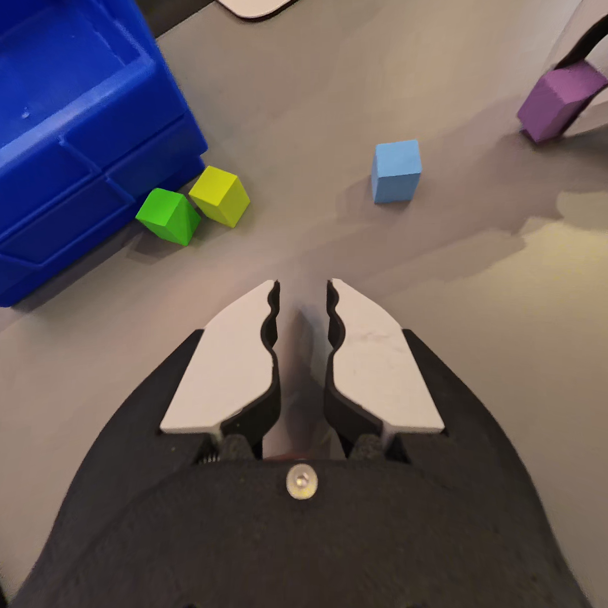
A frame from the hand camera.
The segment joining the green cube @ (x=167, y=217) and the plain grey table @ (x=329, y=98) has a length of 0.16 m.
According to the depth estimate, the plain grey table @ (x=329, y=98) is 0.21 m from the camera.
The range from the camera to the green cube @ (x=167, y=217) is 0.17 m.
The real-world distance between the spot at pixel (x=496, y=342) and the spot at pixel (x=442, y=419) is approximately 0.10 m.
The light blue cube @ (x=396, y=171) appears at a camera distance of 0.15 m.
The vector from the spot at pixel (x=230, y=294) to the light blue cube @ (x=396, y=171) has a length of 0.13 m.
